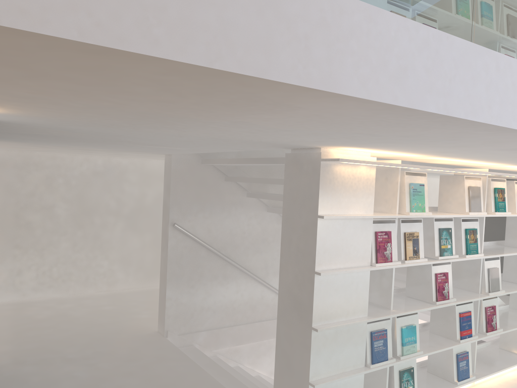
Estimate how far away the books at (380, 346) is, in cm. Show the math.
Edge pixels: (378, 329), (379, 362)
Real size ≈ 21.8 cm
Apparent size = √((379 - 378)² + (362 - 329)²) = 33 px
Focal length ≈ 450 px
Depth = focal length × real size / apparent size = 450 × 21.8 / 33 = 297.3 cm
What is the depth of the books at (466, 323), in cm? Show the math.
Edge pixels: (465, 311), (466, 338)
Real size ≈ 21.3 cm
Apparent size = √((466 - 465)² + (338 - 311)²) = 27 px
Depth = focal length × real size / apparent size = 450 × 21.3 / 27 = 355.0 cm
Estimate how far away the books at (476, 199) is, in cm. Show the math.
Edge pixels: (474, 186), (475, 212)
Real size ≈ 20.5 cm
Apparent size = √((475 - 474)² + (212 - 186)²) = 26 px
Depth = focal length × real size / apparent size = 450 × 20.5 / 26 = 354.8 cm
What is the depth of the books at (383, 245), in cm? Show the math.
Edge pixels: (383, 231), (384, 263)
Real size ≈ 20.8 cm
Apparent size = √((384 - 383)² + (263 - 231)²) = 32 px
Depth = focal length × real size / apparent size = 450 × 20.8 / 32 = 292.5 cm
